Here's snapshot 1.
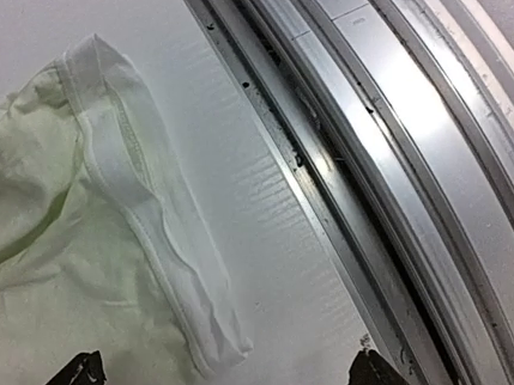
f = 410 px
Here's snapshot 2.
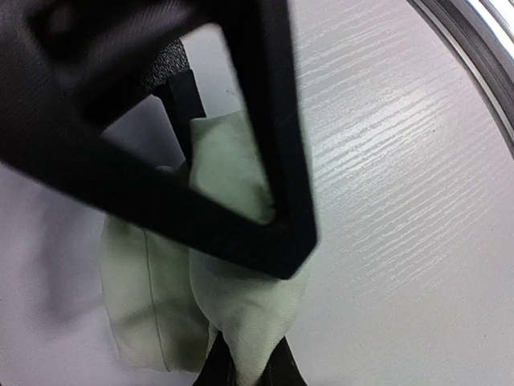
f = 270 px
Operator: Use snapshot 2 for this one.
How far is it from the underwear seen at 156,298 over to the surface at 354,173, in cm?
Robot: Approximately 9.6 cm
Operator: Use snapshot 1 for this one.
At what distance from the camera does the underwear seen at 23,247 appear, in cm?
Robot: Approximately 15.2 cm
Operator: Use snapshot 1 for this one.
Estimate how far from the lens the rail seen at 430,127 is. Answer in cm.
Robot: Approximately 14.8 cm
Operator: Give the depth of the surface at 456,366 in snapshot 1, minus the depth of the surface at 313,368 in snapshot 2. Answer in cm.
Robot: 4.3 cm
